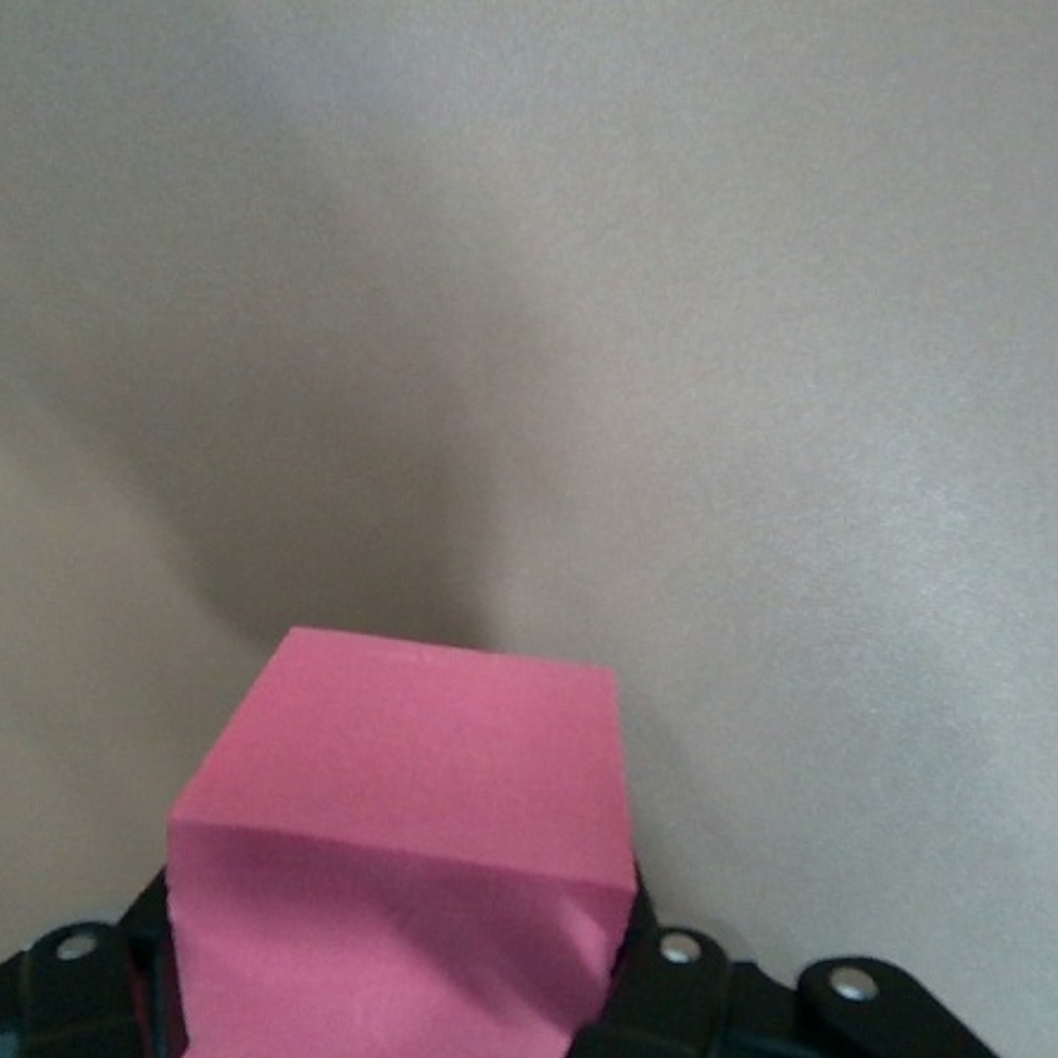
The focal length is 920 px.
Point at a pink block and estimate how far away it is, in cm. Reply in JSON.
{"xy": [400, 868], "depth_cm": 11.4}
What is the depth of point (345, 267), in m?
0.207
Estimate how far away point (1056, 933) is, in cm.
24.6
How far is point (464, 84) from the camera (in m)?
0.191
